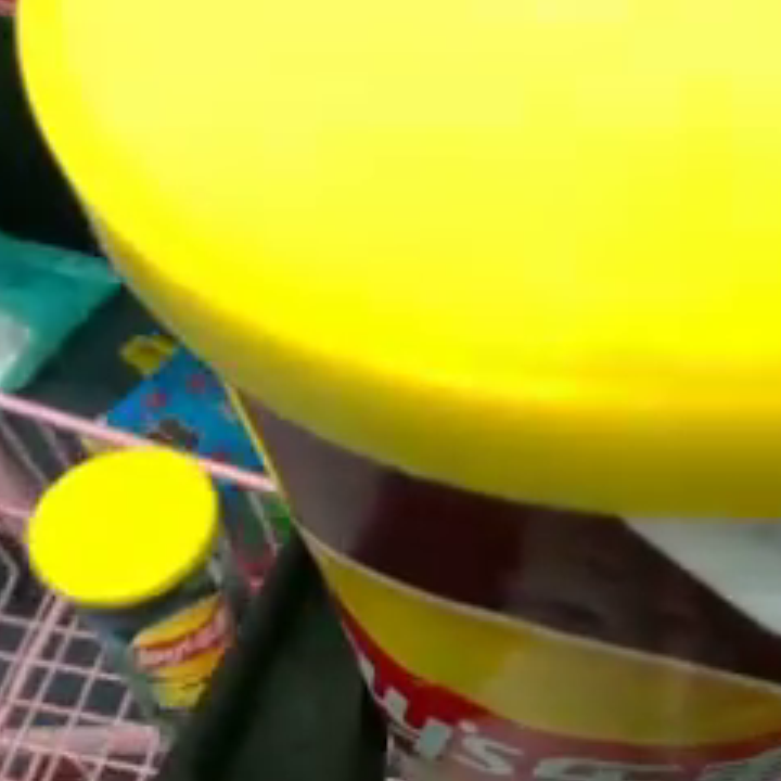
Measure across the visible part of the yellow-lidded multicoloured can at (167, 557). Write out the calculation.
Physical size ~ 5.9 cm
Opposite edges: (92, 620), (217, 516)
Size in the image = sqrt((217 - 92)**2 + (620 - 516)**2) = 163 px
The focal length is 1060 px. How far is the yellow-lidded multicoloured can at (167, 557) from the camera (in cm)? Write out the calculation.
Depth = focal length * physical size / size in the image = 1060 * 5.9 / 163 = 38.4 cm
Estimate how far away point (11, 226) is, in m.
0.928
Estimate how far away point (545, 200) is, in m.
0.044
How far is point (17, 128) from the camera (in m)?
0.846
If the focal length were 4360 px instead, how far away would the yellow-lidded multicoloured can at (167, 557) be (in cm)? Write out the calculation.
Depth = focal length * physical size / size in the image = 4360 * 5.9 / 163 = 157.8 cm
